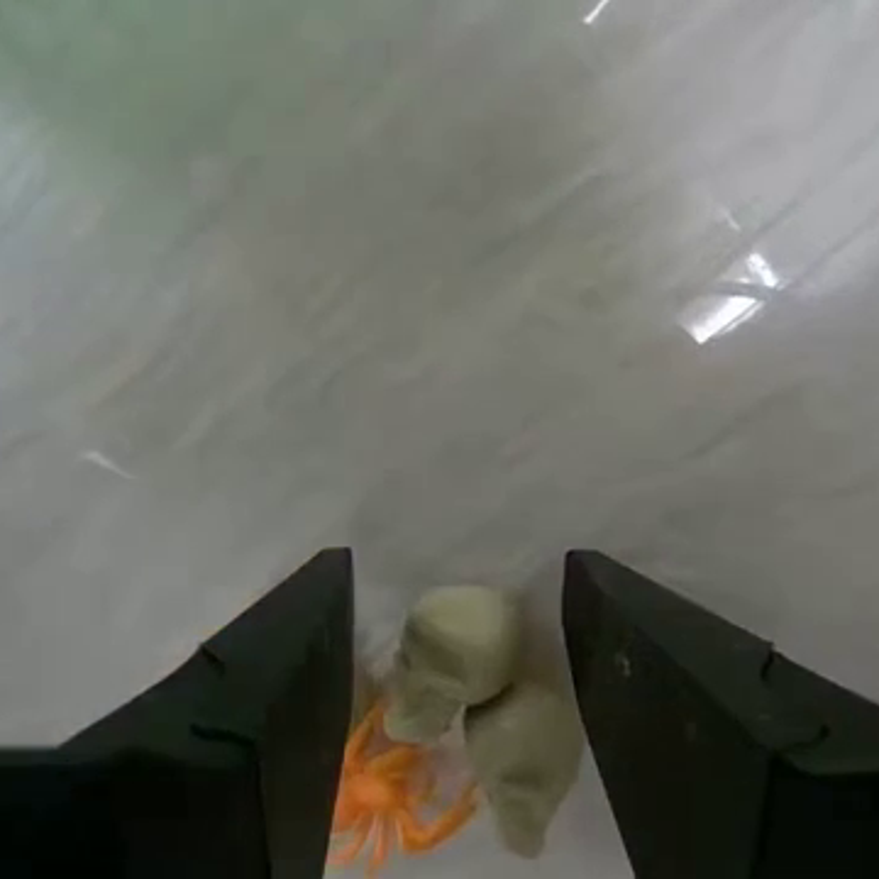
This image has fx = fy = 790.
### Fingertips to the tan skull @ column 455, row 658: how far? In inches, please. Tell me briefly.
The separation between the fingertips and the tan skull @ column 455, row 658 measures 0.4 in.

